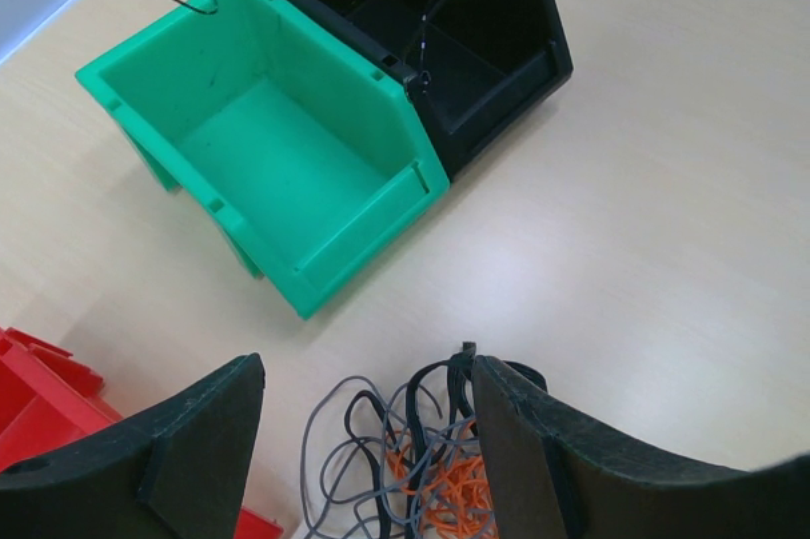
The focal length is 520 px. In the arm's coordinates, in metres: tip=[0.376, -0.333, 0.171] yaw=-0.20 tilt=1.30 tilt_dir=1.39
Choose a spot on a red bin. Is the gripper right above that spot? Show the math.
Red bin: pixel (10, 407)
Spot straight below the gripper: (389, 444)
Gap right in the picture: about -0.212 m
Gap up in the picture: about 0.020 m
Picture right, in the arm's axes = (cos(yaw), sin(yaw)) = (cos(-0.20), sin(-0.20)) = (0.980, -0.199)
Picture up, in the arm's axes = (-sin(yaw), cos(yaw)) = (0.199, 0.980)
Move = gap right * picture right + gap up * picture up = -0.212 * (0.980, -0.199) + 0.020 * (0.199, 0.980) = (-0.204, 0.062) m
Goal = tip + move = (0.376, -0.333) + (-0.204, 0.062) = (0.172, -0.271) m
Length of the move = sqrt((-0.204)^2 + 0.062^2) = 0.213 m
Lined up (within 0.02 m)? 0.213 >= 0.02, so no
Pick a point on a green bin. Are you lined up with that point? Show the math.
Green bin: pixel (291, 155)
Spot straight below the gripper: (389, 444)
Gap right in the picture: about -0.066 m
Gap up in the picture: about 0.193 m
Picture right, in the arm's axes = (cos(yaw), sin(yaw)) = (cos(-0.20), sin(-0.20)) = (0.980, -0.199)
Picture up, in the arm's axes = (-sin(yaw), cos(yaw)) = (0.199, 0.980)
Move = gap right * picture right + gap up * picture up = -0.066 * (0.980, -0.199) + 0.193 * (0.199, 0.980) = (-0.026, 0.202) m
Goal = tip + move = (0.376, -0.333) + (-0.026, 0.202) = (0.350, -0.131) m
Length of the move = sqrt((-0.026)^2 + 0.202^2) = 0.204 m
Lined up (within 0.02 m)? 0.204 >= 0.02, so no
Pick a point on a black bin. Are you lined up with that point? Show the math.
Black bin: pixel (490, 48)
Spot straight below the gripper: (389, 444)
Gap right in the picture: about 0.074 m
Gap up in the picture: about 0.270 m
Picture right, in the arm's axes = (cos(yaw), sin(yaw)) = (cos(-0.20), sin(-0.20)) = (0.980, -0.199)
Picture up, in the arm's axes = (-sin(yaw), cos(yaw)) = (0.199, 0.980)
Move = gap right * picture right + gap up * picture up = 0.074 * (0.980, -0.199) + 0.270 * (0.199, 0.980) = (0.126, 0.250) m
Goal = tip + move = (0.376, -0.333) + (0.126, 0.250) = (0.502, -0.083) m
Length of the move = sqrt(0.126^2 + 0.250^2) = 0.280 m
Lined up (within 0.02 m)? 0.280 >= 0.02, so no
